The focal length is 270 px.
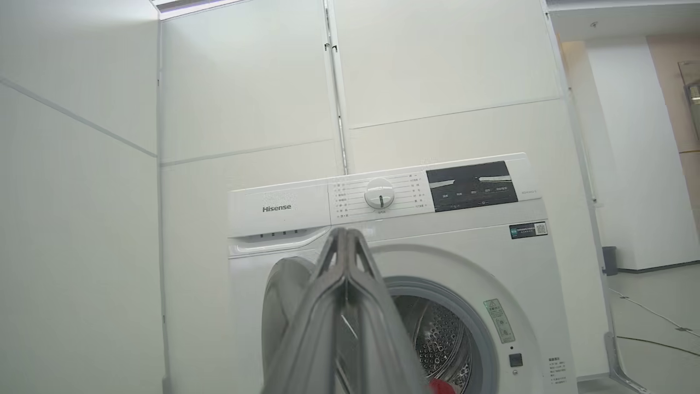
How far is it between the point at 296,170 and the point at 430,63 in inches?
22.75

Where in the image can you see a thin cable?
[655, 314]

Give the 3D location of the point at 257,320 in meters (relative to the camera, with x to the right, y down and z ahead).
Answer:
(-0.161, 0.187, 0.454)

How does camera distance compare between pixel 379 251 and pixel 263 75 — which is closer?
pixel 379 251

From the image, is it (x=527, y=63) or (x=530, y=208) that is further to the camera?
(x=527, y=63)

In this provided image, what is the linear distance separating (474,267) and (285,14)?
104.3cm

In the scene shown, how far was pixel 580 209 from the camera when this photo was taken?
95.6cm

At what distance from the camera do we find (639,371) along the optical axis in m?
1.036

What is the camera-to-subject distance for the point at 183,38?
96.8 cm

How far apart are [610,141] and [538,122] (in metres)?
2.423

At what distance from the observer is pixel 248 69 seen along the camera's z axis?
93.7 cm

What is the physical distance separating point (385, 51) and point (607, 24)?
9.159 feet

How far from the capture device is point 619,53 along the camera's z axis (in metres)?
2.383

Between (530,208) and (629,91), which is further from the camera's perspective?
(629,91)

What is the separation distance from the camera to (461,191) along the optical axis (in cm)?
46.6

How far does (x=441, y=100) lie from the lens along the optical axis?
0.868 metres

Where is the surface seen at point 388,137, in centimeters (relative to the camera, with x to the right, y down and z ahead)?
(12.3, -24.9, 88.6)

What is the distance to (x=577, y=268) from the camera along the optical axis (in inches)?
38.43
